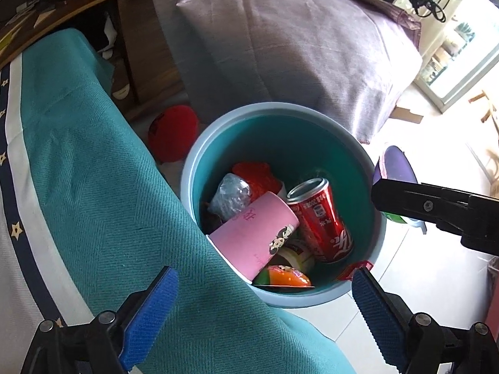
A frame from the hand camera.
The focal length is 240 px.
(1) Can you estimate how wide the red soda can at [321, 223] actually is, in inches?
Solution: 1.8 in
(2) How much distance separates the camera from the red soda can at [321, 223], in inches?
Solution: 10.0 in
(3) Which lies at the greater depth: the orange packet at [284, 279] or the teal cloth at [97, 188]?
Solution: The orange packet
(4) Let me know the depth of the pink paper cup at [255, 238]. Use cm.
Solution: 23.3 cm
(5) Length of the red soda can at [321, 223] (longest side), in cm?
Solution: 10.3 cm
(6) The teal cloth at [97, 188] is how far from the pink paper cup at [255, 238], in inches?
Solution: 6.0 in
